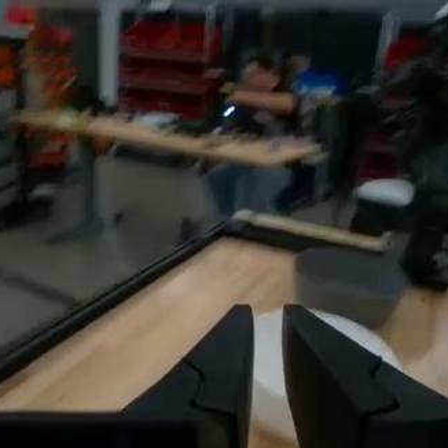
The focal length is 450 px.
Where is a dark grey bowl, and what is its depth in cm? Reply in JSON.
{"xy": [341, 293], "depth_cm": 55.9}
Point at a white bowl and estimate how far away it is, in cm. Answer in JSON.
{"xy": [271, 411], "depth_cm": 38.0}
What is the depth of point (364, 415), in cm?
5.8
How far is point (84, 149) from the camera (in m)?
3.21
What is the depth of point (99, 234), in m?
3.27
